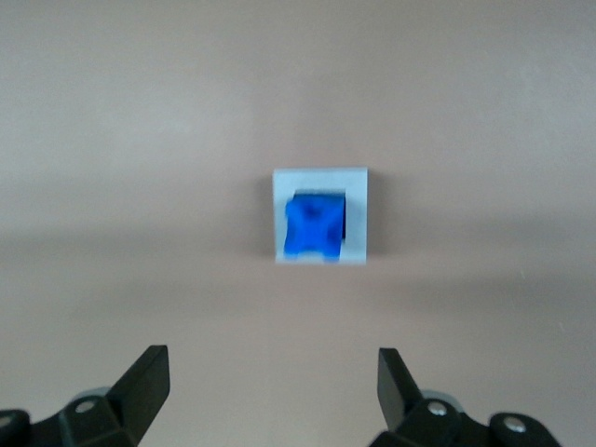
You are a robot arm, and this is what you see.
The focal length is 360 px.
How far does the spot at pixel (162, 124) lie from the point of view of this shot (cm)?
43.8 cm
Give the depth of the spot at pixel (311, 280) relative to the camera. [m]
0.450 m
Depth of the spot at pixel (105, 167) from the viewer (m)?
0.456 m
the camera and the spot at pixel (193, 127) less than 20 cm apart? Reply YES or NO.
NO
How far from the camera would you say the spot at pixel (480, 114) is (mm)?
394 mm
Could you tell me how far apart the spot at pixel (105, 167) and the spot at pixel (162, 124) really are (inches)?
3.8 in
